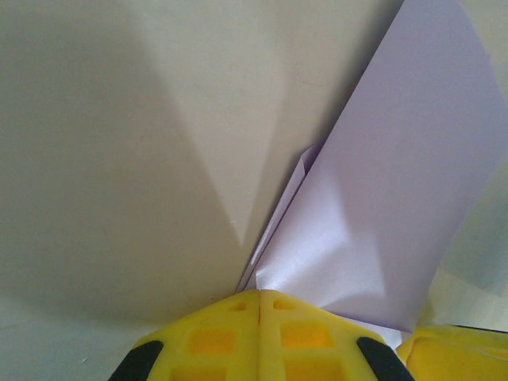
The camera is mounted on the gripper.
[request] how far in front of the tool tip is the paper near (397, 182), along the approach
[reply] Approximately 3.5 cm.
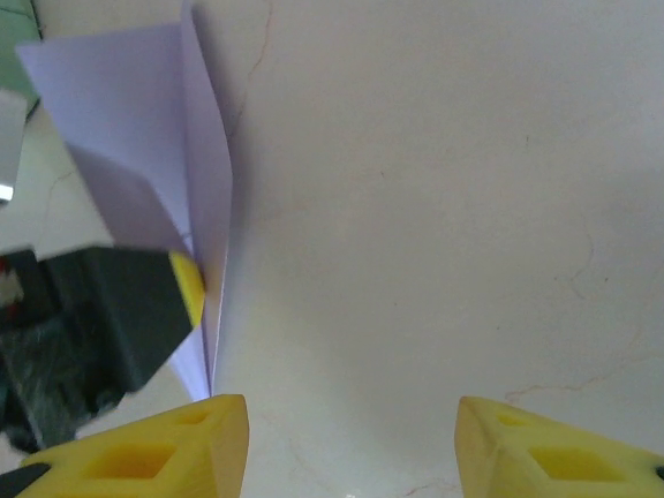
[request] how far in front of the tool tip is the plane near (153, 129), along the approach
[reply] Approximately 17.8 cm.
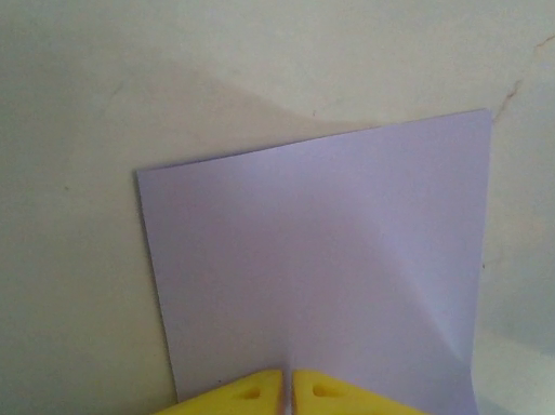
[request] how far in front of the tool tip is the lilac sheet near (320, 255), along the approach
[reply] Approximately 1.1 cm.
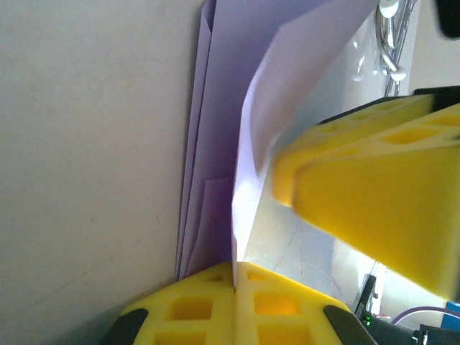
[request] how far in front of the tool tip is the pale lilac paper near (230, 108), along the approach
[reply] Approximately 1.9 cm.
